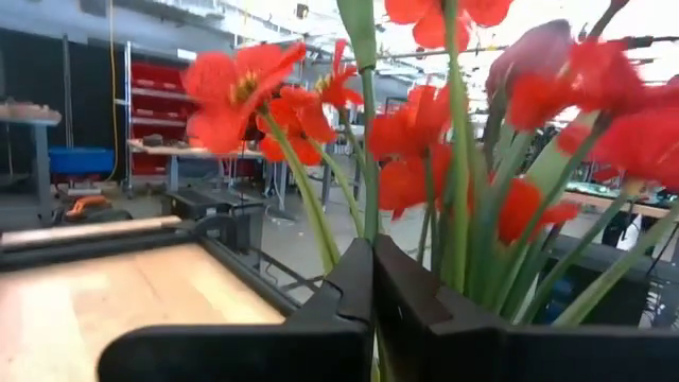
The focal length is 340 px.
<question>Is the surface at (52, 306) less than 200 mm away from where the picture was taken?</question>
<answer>no</answer>
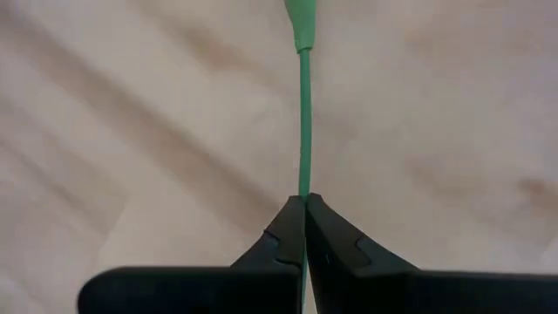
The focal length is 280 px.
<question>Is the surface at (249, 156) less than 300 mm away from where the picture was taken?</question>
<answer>yes</answer>
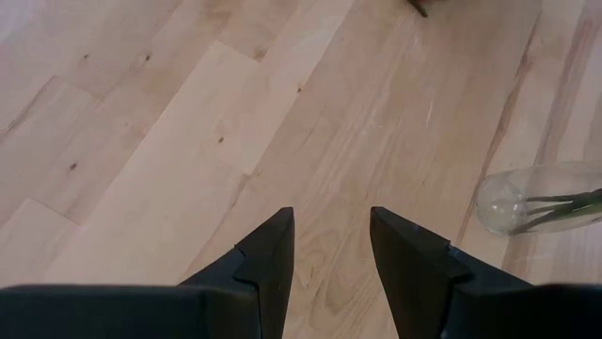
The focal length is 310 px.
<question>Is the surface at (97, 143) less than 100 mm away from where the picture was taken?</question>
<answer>no</answer>
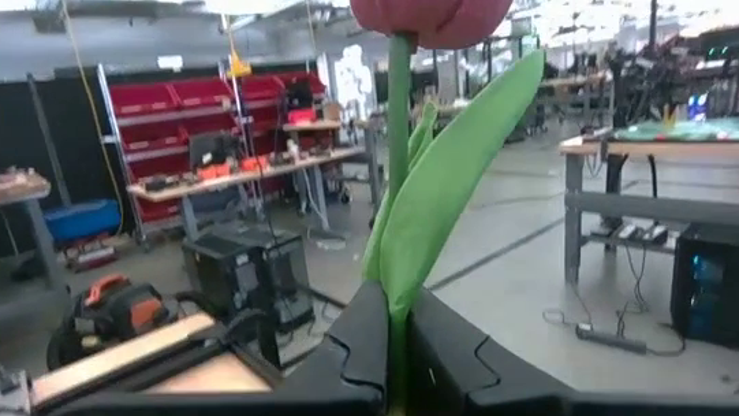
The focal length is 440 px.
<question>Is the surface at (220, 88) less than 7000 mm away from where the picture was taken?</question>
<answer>yes</answer>
